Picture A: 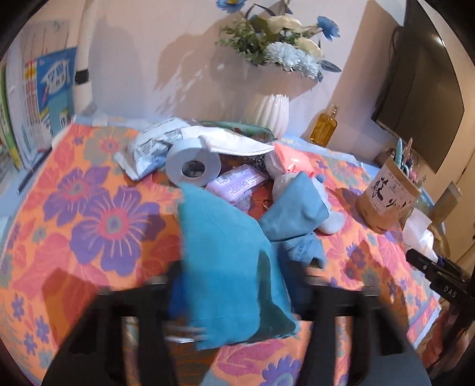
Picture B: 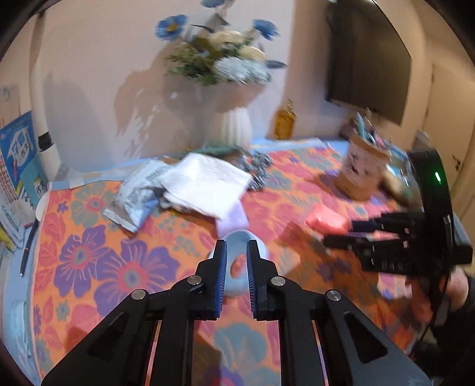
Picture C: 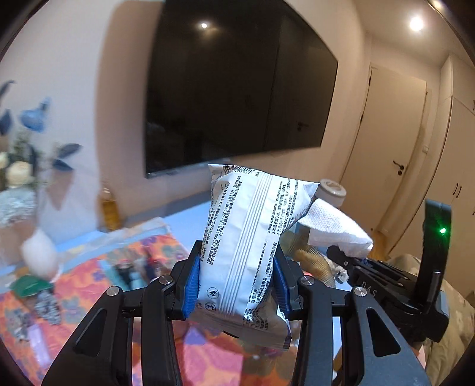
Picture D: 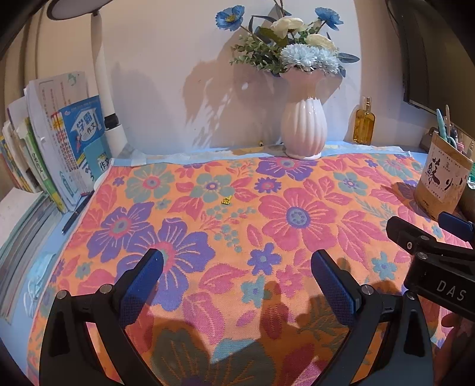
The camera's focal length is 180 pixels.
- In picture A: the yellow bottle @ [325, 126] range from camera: 44 centimetres
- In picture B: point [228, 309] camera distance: 16 centimetres
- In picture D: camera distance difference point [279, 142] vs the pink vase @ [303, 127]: 15 centimetres
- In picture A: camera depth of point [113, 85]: 29 centimetres
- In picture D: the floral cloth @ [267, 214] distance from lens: 22 centimetres
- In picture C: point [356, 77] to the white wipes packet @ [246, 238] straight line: 207 centimetres
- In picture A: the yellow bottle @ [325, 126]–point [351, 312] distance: 51 centimetres
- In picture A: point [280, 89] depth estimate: 28 centimetres
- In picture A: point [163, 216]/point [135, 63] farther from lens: point [135, 63]
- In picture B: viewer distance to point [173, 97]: 35 centimetres
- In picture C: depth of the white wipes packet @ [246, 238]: 10 centimetres
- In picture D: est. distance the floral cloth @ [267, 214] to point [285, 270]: 8 centimetres
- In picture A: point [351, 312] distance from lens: 6 centimetres
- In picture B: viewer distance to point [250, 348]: 13 centimetres
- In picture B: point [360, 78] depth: 42 centimetres
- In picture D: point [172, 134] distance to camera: 41 centimetres
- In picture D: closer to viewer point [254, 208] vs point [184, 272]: point [184, 272]
